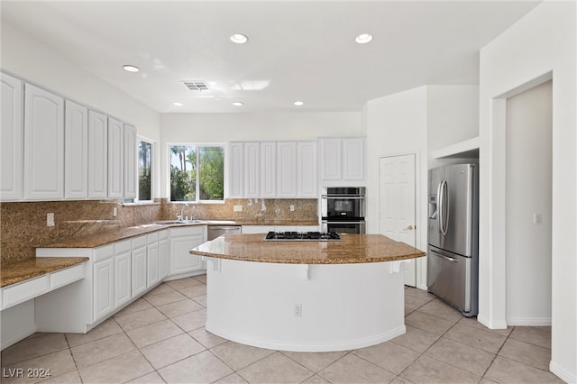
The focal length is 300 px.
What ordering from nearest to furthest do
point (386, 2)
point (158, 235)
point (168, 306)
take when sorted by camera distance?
point (386, 2)
point (168, 306)
point (158, 235)

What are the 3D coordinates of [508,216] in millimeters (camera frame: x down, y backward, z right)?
(259, -3148, 2298)

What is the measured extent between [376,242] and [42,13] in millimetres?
3731

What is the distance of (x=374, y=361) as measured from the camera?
250cm

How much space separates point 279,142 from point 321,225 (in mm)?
1726

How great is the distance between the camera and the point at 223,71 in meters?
3.82

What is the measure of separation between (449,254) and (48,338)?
4.47 m

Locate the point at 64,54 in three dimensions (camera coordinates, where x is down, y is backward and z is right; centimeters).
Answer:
(-151, -330, -246)

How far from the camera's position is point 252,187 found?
563cm

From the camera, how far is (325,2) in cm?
244

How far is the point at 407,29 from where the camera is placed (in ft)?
9.32

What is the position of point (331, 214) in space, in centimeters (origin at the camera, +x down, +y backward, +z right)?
(39, -513, 73)

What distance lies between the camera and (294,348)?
267 cm

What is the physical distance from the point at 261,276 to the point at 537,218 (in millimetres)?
2914

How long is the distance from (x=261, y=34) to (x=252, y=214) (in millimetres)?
3621

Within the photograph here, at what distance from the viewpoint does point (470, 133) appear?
430 cm

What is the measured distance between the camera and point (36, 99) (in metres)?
2.62

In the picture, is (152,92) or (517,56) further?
(152,92)

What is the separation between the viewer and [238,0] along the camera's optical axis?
241 centimetres

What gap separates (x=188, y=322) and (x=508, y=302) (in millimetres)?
3447

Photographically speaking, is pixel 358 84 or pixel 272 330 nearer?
pixel 272 330

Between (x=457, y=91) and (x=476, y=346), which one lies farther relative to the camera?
(x=457, y=91)

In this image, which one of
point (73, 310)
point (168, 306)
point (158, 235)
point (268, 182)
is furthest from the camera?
point (268, 182)
